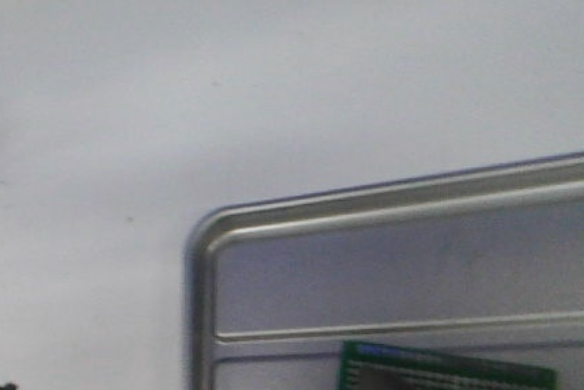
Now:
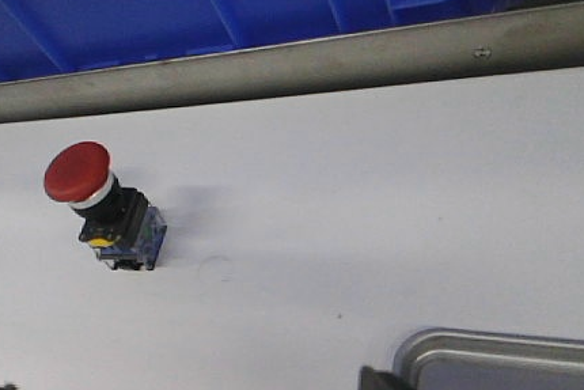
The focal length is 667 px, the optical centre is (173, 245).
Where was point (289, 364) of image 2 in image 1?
[86, 286]
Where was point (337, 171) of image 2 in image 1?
[107, 54]
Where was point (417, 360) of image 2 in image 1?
[211, 248]
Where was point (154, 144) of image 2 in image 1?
out of view
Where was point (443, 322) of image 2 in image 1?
[233, 199]
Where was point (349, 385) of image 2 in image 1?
[149, 292]
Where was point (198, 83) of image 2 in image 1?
out of view
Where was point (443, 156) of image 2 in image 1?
[212, 12]
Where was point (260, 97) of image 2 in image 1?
out of view
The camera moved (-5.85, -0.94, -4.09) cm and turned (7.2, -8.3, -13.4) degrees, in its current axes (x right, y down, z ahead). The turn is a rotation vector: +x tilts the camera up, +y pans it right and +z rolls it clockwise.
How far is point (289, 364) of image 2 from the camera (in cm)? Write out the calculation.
In image 1: (86, 286)
Lens distortion: small
Corrected for the turn = (86, 286) rotated by (-7.2, 8.3, 13.4) degrees = (165, 360)
Disparity in x = 165 - 289 = -124 px
Pixels from centre = 165 - 173 = -8 px
Depth = (focal length · move right - pixels from centre · move ahead) / disparity = (667 · (-5.85) - (-8) · (-4.09)) / (-124) = (-3901.95 - 32.72) / (-124) = -3934.67 / (-124) = 31.7 cm
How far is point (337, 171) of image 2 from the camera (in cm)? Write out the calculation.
In image 1: (107, 54)
Lens distortion: small
Corrected for the turn = (107, 54) rotated by (-7.2, 8.3, 13.4) degrees = (239, 143)
Disparity in x = 239 - 337 = -98 px
Pixels from centre = 239 - 173 = 66 px
Depth = (focal length · move right - pixels from centre · move ahead) / disparity = (667 · (-5.85) - 66 · (-4.09)) / (-98) = (-3901.95 - (-269.94)) / (-98) = -3632.01 / (-98) = 37.1 cm
